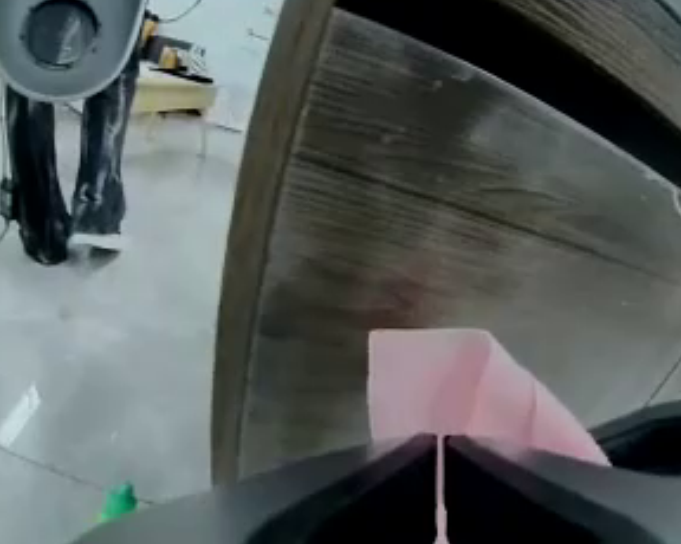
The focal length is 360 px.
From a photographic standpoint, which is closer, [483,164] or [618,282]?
[483,164]

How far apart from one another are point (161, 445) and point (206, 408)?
0.120m

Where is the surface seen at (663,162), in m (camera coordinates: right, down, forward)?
(0.188, -0.068, 0.153)

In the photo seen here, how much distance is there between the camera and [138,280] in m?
1.033

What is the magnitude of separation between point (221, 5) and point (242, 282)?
382.7 cm

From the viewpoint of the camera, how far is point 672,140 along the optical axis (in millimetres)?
146

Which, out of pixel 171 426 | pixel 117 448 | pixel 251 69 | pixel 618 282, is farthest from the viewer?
pixel 251 69

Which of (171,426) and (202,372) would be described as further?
(202,372)

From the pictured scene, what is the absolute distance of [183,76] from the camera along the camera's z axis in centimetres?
185.5

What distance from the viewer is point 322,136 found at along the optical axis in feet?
0.475

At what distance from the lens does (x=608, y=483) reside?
2.14 inches

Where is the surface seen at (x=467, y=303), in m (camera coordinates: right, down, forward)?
(0.069, 0.018, 0.189)

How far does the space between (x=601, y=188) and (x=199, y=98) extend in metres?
2.090

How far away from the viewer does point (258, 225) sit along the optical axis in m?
0.162

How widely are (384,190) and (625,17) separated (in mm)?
148

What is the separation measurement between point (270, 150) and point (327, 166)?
0.024 m

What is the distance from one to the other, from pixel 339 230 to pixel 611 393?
10.81 inches

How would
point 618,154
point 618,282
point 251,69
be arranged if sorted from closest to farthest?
1. point 618,154
2. point 618,282
3. point 251,69

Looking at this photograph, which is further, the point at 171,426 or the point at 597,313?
the point at 171,426

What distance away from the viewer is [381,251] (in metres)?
0.171

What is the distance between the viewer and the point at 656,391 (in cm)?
25.4

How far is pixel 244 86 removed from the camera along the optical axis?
3.106 meters

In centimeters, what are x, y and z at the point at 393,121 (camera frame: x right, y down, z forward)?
(2.0, -6.3, 14.3)
